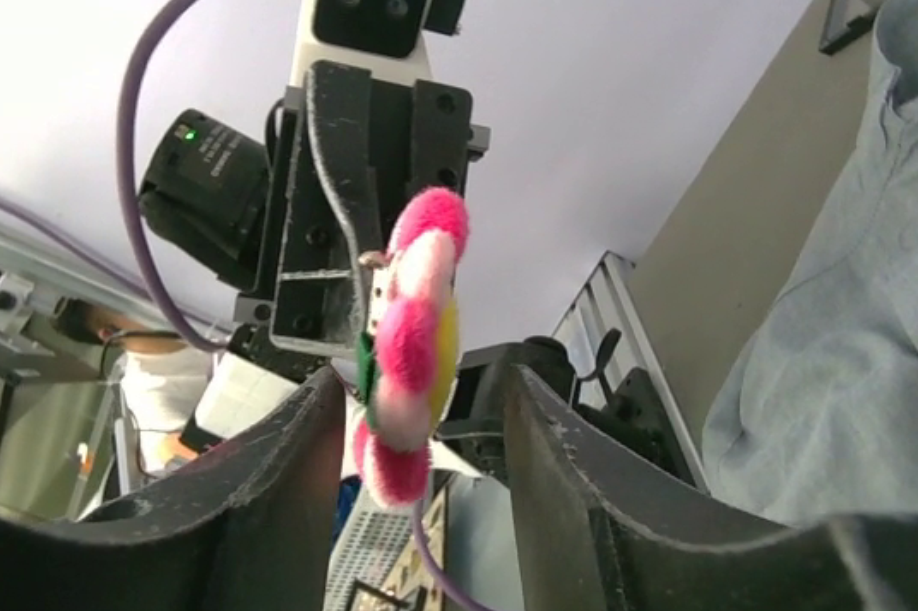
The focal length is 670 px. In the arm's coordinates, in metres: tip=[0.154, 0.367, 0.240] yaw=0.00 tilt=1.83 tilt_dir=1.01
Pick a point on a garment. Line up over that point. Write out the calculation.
Garment: pixel (850, 408)
Going straight down, the gripper lands at: (425, 377)
Error right in the picture: about 0.023 m
Error up in the picture: about 0.135 m (measured parallel to the ground, though from here the point appears below the landing spot)
Picture right, in the arm's axes = (cos(yaw), sin(yaw)) = (cos(0.00), sin(0.00)) = (1.000, 0.000)
Picture up, in the arm's axes = (-sin(yaw), cos(yaw)) = (0.000, 1.000)
Move = error right * picture right + error up * picture up = 0.023 * (1.000, 0.000) + 0.135 * (0.000, 1.000) = (0.023, 0.135) m
New position = tip + move = (0.154, 0.367) + (0.023, 0.135) = (0.177, 0.502) m
Distance to move = sqrt(0.023^2 + 0.135^2) = 0.137 m
Already lined up (within 0.02 m)? 0.137 >= 0.02, so no
